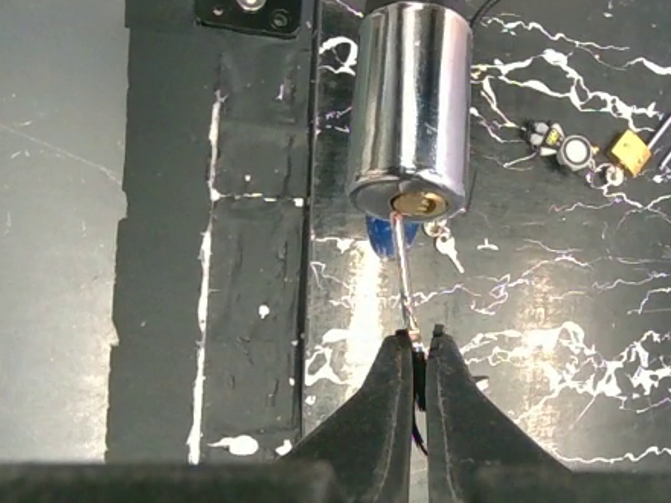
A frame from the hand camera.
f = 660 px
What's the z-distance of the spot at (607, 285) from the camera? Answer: ~19.8 inches
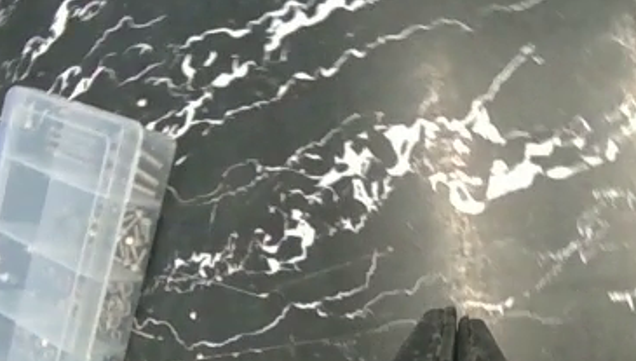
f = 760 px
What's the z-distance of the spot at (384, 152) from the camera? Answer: ~16.7 inches
